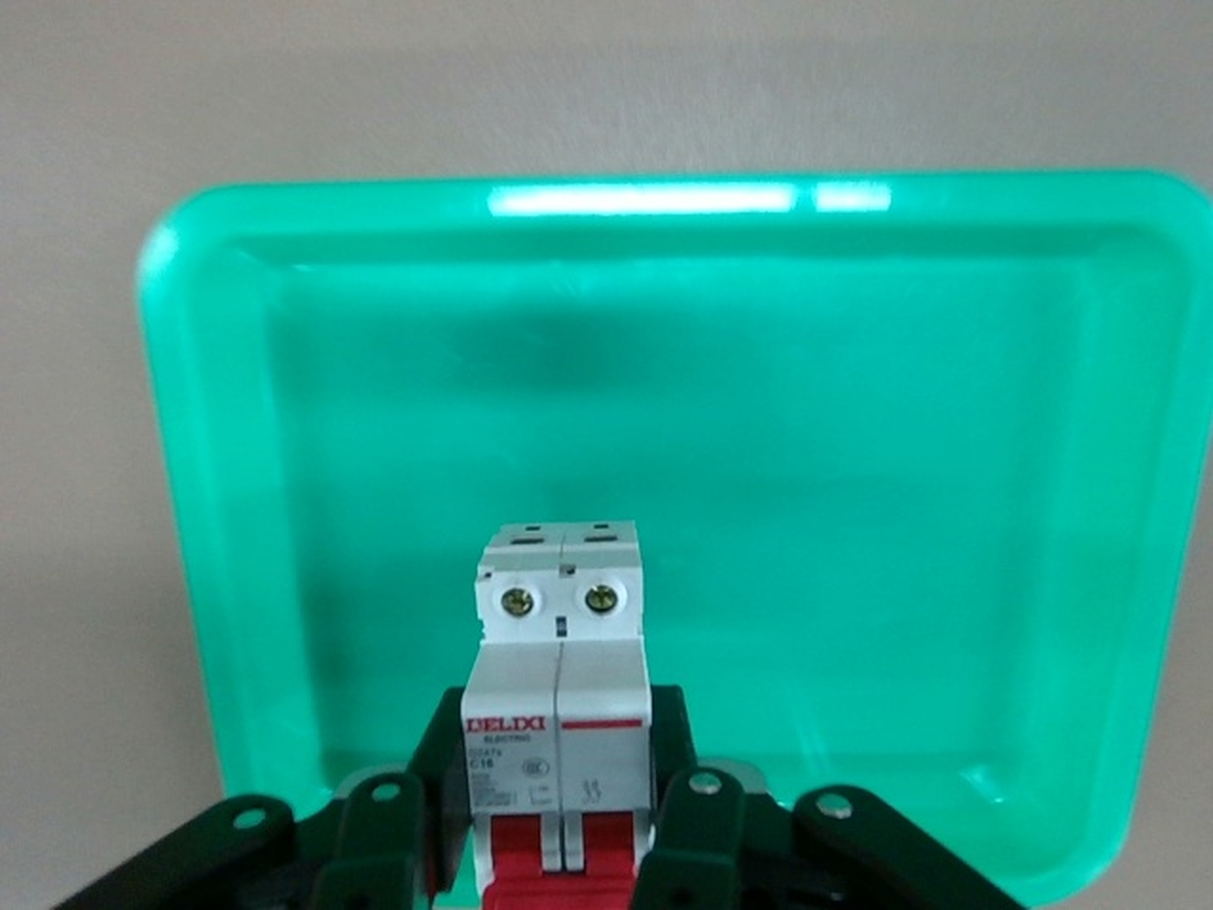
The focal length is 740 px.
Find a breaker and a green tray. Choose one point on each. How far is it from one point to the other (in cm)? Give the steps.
Breaker: pixel (558, 702), depth ≈ 13.9 cm
Green tray: pixel (891, 416), depth ≈ 25.6 cm
Offset in the image plane ≈ 12.4 cm
Depth offset = 25.6 − 13.9 = 11.7 cm
Straight-line distance = √(offset in the image plane² + depth offset²) = √(12.4² + 11.7²) = 17.0 cm
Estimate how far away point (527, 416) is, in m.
0.258
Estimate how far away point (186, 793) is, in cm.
30.5
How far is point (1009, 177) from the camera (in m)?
0.215
